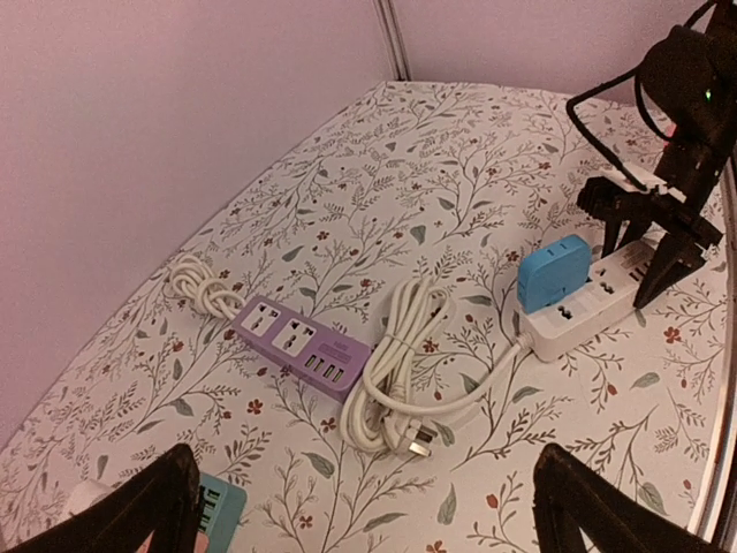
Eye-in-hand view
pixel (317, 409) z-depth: 13 inches
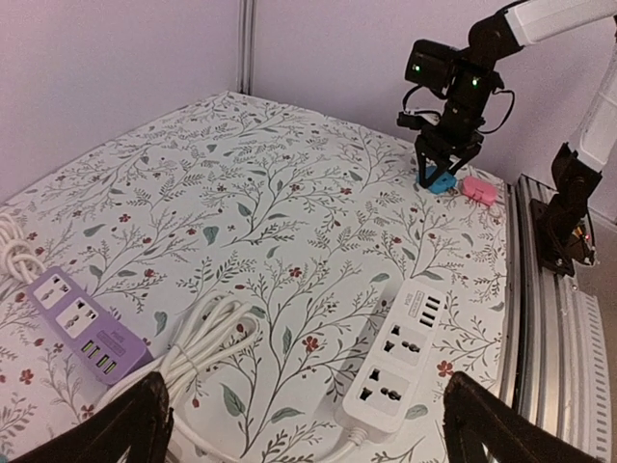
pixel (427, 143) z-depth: 18 inches
